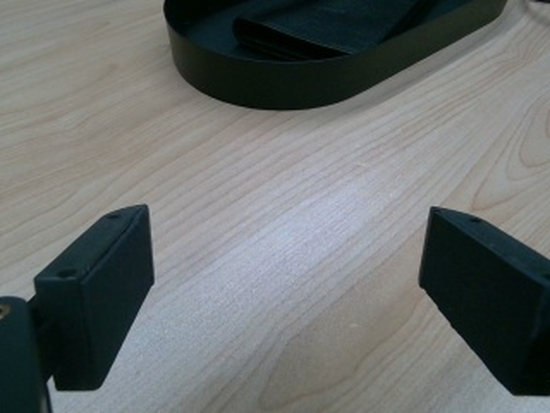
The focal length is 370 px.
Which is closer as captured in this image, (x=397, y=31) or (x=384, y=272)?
(x=384, y=272)

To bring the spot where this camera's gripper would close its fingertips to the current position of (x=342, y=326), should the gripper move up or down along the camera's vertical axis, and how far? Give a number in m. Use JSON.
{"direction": "down", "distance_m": 0.037}

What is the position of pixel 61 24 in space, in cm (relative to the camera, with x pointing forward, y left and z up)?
(28.2, 16.9, 14.3)

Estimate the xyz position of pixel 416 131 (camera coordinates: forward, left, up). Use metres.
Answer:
(0.212, -0.078, 0.041)

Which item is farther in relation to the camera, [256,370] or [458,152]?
[458,152]

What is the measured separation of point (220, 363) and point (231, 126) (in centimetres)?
12.9

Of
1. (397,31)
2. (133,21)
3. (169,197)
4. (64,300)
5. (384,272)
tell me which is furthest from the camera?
(133,21)

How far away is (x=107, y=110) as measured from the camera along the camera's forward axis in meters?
0.216

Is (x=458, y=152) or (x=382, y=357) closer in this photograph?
(x=382, y=357)

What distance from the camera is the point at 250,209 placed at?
174mm

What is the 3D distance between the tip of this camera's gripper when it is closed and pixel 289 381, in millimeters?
54

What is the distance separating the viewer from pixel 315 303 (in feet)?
0.481

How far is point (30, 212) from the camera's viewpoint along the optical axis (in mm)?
168

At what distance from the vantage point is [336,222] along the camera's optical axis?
0.171 m

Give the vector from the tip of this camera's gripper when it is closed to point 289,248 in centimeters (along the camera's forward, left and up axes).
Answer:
(4.8, -0.4, -1.1)

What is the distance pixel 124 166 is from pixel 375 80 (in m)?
0.157

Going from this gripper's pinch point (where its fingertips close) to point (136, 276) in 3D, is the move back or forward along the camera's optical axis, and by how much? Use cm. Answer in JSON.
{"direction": "back", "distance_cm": 2.9}

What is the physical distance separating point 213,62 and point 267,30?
0.052 meters

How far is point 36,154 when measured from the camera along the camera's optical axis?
0.630 ft

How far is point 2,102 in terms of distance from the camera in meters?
0.219

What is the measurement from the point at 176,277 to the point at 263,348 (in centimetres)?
4.5

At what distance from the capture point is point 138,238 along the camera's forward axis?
0.086 m

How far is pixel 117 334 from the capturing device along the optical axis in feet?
0.244

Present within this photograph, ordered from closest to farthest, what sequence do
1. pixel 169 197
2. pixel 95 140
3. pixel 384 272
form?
1. pixel 384 272
2. pixel 169 197
3. pixel 95 140

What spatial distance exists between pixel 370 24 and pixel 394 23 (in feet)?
0.054

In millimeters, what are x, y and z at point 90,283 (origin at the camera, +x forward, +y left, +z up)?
(64, 33, -13)
